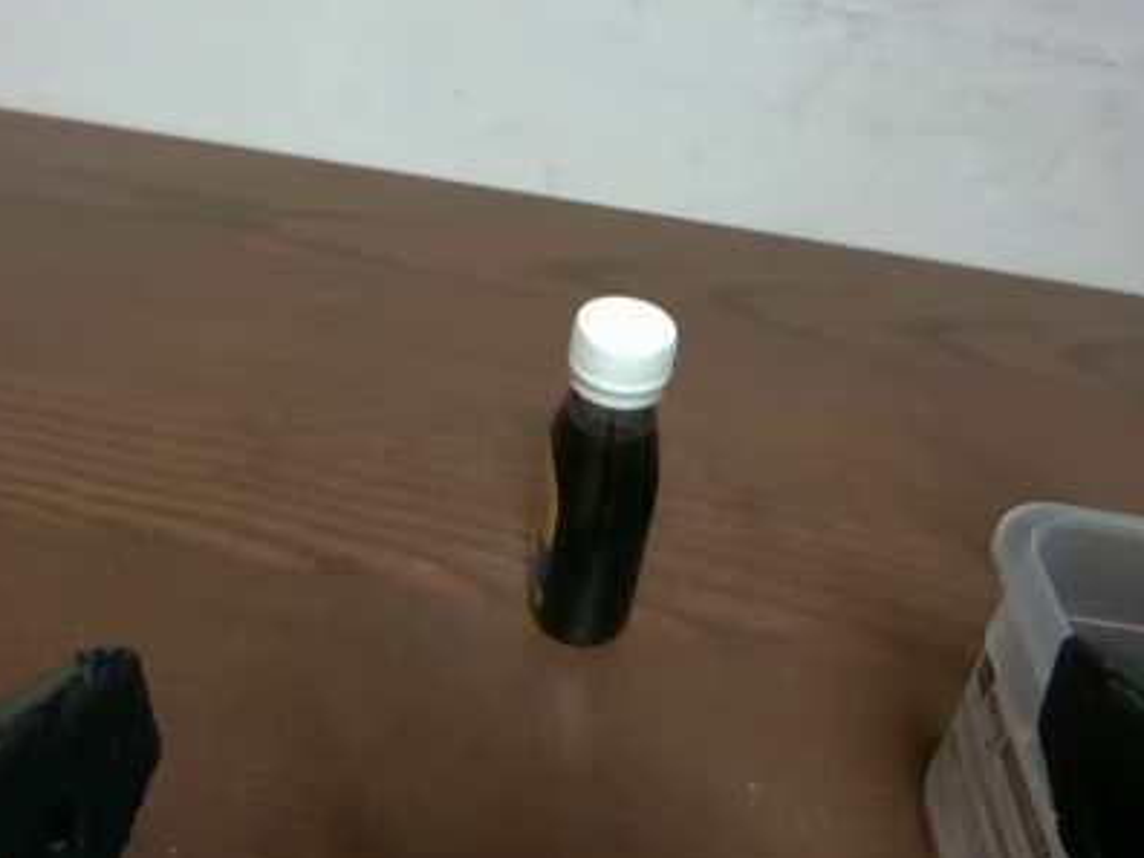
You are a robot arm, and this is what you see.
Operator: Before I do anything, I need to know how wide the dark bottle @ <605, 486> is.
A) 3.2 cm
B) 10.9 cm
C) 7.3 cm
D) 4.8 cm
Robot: A) 3.2 cm
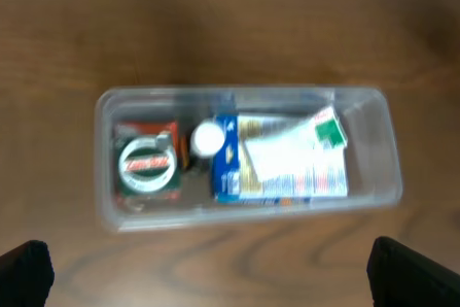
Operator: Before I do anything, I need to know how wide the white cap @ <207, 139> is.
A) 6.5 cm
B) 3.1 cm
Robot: B) 3.1 cm
